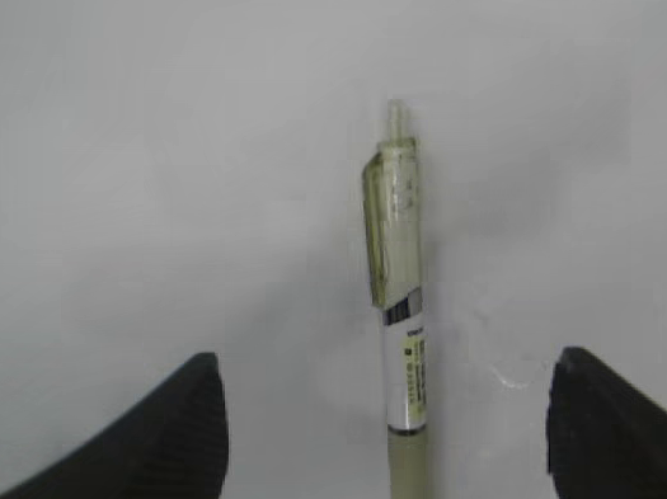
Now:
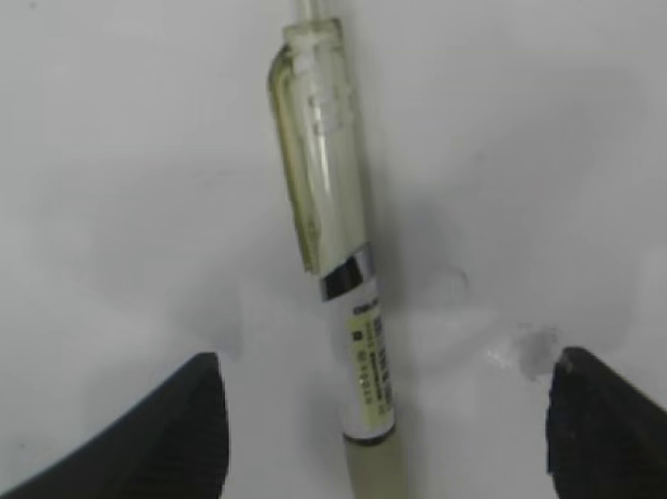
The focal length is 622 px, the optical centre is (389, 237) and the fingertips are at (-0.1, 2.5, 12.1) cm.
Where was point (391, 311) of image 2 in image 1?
[432, 341]
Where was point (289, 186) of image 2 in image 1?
[367, 243]
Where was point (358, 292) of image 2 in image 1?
[411, 320]
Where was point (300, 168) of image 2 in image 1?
[377, 232]
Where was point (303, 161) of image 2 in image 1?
[379, 228]
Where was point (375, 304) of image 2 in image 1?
[421, 331]
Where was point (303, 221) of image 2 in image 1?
[376, 268]
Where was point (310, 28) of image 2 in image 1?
[396, 144]
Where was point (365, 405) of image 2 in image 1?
[408, 404]
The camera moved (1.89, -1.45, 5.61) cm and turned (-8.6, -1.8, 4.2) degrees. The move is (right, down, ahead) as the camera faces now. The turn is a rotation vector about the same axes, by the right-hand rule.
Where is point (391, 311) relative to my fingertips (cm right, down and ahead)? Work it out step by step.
In image 1: (432, 341)
Lens distortion: small
Without the rotation = (432, 341) rotated by (8.6, 1.8, -4.2) degrees = (455, 243)
Parallax in y = 243 - 311 = -68 px
Pixels from centre = 243 - 237 = 6 px
Depth = (focal length * move down - pixels from centre * move ahead) / parallax = (622 * (-1.45) - 6 * 5.61) / (-68) = (-901.9 - 33.66) / (-68) = -935.56 / (-68) = 13.8 cm
Right of the camera = (x - centre x) * depth / focal length = (391 - 389) * 13.8 / 622 = 0.0 cm
Down from the camera = (y - centre y) * depth / focal length = (311 - 237) * 13.8 / 622 = 1.6 cm
From the fingertips = (right, down, depth) - fingertips = (0.0, 1.6, 13.8) - (-0.1, 2.5, 12.1) = (0.1, -0.9, 1.7) cm
Between the fingers? no
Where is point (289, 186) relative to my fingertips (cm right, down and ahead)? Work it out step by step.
In image 1: (367, 243)
Lens distortion: small
Without the rotation = (367, 243) rotated by (8.6, 1.8, -4.2) degrees = (384, 150)
Parallax in x = 384 - 289 = 95 px
Pixels from centre = 384 - 389 = -5 px
Depth = (focal length * move right - pixels from centre * move ahead) / parallax = (622 * 1.89 - (-5) * 5.61) / 95 = (1175.58 - (-28.05)) / 95 = 1203.63 / 95 = 12.7 cm
Right of the camera = (x - centre x) * depth / focal length = (289 - 389) * 12.7 / 622 = -2.0 cm
Down from the camera = (y - centre y) * depth / focal length = (186 - 237) * 12.7 / 622 = -1.0 cm
From the fingertips = (right, down, depth) - fingertips = (-2.0, -1.0, 12.7) - (-0.1, 2.5, 12.1) = (-1.9, -3.5, 0.6) cm
Between the fingers? no
